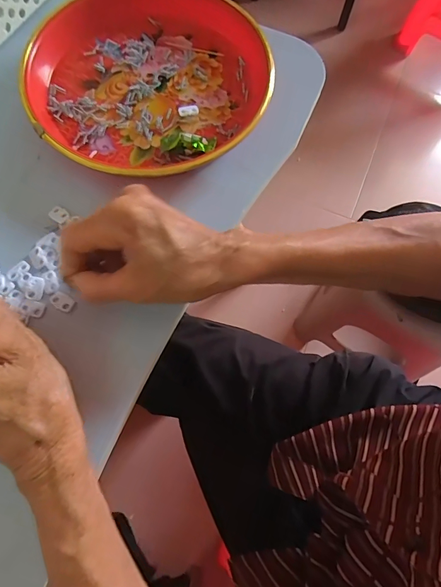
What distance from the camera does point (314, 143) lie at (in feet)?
4.05

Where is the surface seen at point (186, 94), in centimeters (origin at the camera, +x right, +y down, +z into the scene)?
(-3.2, -18.7, 36.0)

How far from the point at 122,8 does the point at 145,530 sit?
96.5 cm

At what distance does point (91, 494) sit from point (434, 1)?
186.8cm

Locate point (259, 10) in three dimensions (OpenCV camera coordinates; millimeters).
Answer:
(141, -1021, 1380)

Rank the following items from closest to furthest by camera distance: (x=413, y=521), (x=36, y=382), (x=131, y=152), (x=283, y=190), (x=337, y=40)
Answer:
(x=36, y=382), (x=413, y=521), (x=131, y=152), (x=283, y=190), (x=337, y=40)

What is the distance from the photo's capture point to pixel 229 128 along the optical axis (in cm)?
34.6

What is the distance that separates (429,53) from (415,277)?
1493 millimetres

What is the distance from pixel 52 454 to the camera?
208mm

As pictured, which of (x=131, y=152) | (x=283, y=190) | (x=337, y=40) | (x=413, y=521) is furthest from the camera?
(x=337, y=40)

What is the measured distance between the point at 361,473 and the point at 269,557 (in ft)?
0.42

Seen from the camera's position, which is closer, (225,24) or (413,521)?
(413,521)

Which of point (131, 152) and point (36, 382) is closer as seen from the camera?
point (36, 382)

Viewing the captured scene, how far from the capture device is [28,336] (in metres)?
0.22

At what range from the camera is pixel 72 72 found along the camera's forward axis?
1.192 feet

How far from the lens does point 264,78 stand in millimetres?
345

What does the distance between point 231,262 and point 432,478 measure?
0.705 feet

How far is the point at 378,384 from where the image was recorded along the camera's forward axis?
40.1 cm

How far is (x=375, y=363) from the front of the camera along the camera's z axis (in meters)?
0.42

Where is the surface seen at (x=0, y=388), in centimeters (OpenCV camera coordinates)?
(-11.5, 5.0, 20.0)

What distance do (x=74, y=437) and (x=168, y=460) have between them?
0.87m

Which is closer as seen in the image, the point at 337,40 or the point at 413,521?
the point at 413,521

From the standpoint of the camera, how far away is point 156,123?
348 millimetres
